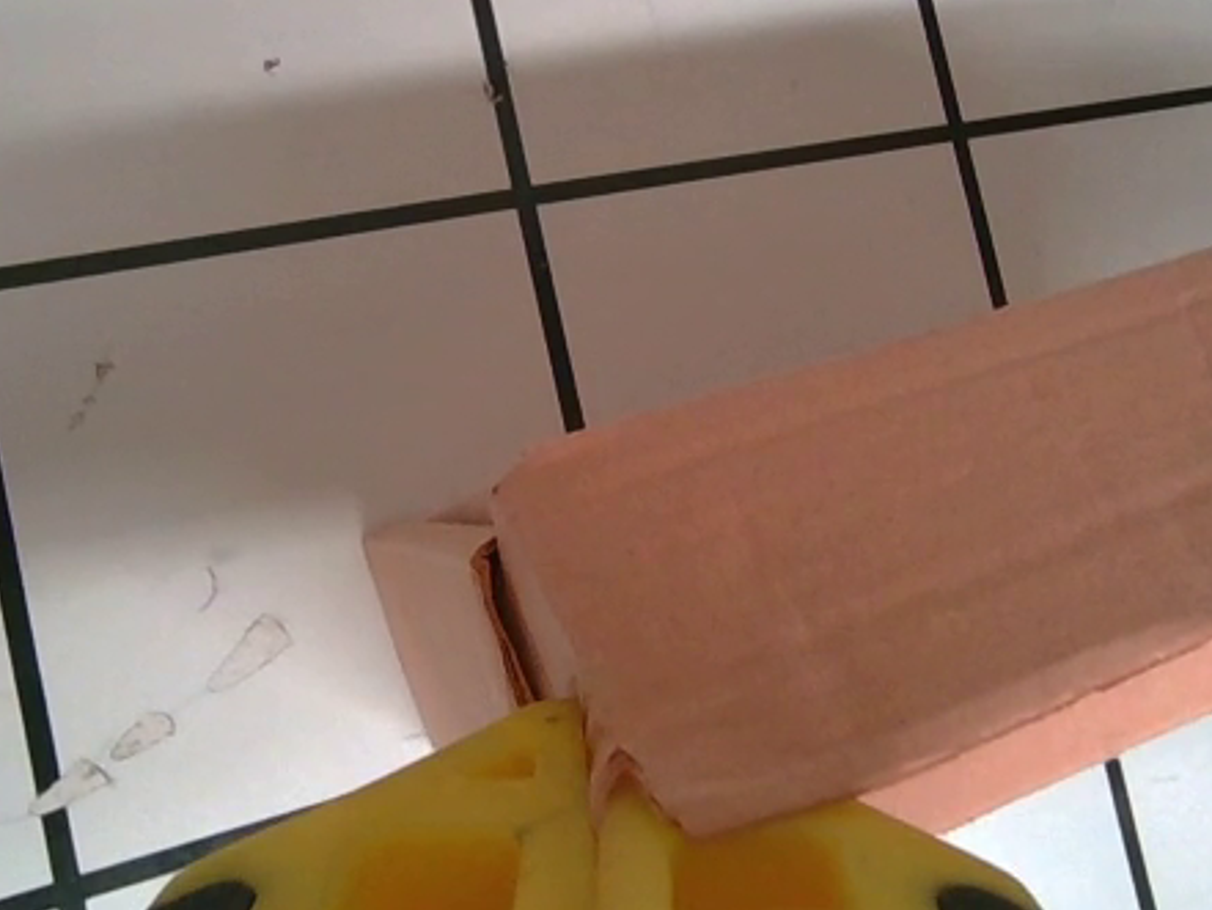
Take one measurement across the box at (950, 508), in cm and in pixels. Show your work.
True size: about 4.1 cm
Edges: (903, 345), (1031, 786)
Size in pixels = sqrt((1031 - 903)^2 + (786 - 345)^2) = 459 px
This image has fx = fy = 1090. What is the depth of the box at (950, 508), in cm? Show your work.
Depth = focal length * true size / size in pixels = 1090 * 4.1 / 459 = 9.7 cm
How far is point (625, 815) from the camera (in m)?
0.072
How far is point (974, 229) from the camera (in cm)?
23.5
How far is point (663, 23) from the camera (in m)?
0.220
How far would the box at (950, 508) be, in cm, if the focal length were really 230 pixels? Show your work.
Depth = focal length * true size / size in pixels = 230 * 4.1 / 459 = 2.1 cm
